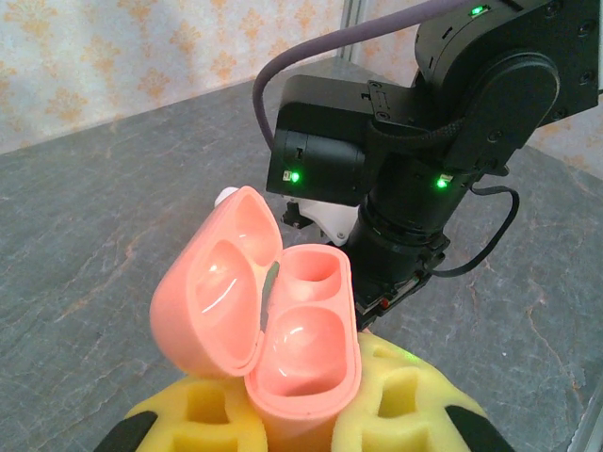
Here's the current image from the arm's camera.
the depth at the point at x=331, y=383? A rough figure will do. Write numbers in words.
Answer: Seven centimetres.
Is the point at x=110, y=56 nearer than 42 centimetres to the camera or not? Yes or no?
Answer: No.
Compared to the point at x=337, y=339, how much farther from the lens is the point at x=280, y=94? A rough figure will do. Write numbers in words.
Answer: Sixty-four centimetres.
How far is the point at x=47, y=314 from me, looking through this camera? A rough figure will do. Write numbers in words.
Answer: Thirty-five centimetres.
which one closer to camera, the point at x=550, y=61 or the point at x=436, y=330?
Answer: The point at x=550, y=61.
